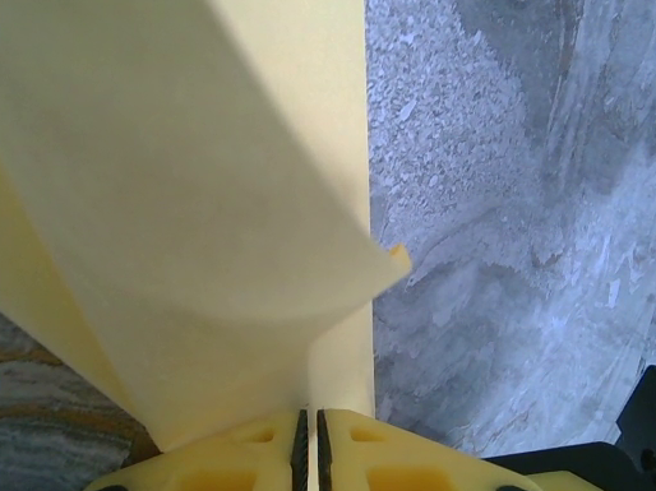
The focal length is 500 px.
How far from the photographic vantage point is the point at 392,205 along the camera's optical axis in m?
0.103

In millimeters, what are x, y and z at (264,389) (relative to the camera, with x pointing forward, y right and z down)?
(84, -11, 24)

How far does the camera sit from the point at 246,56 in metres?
0.066

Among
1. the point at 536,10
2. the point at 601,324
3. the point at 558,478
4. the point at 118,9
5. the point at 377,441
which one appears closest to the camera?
the point at 118,9

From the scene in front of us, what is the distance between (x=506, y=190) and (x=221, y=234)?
0.103m

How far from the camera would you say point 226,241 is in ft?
0.231

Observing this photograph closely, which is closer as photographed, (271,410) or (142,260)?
(142,260)

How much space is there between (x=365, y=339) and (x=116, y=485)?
0.058 meters

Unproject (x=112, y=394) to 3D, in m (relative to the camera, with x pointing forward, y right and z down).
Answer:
(0.064, -0.028, 0.020)

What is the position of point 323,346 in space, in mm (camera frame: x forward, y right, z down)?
(95, -1, 19)

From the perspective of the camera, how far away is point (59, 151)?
0.051 m

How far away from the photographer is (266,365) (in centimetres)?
8.2

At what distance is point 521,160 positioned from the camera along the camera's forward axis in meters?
0.150

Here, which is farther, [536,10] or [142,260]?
[536,10]

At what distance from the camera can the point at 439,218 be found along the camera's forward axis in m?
0.120

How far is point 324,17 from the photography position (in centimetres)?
7.5

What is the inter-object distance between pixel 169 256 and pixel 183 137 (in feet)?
0.050

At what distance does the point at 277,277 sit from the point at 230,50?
34 millimetres

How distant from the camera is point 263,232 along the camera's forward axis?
0.075 meters

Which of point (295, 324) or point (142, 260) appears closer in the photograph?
point (142, 260)

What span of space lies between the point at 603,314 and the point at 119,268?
0.322 meters

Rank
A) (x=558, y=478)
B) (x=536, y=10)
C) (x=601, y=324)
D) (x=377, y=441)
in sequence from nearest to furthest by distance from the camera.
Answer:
1. (x=377, y=441)
2. (x=558, y=478)
3. (x=536, y=10)
4. (x=601, y=324)
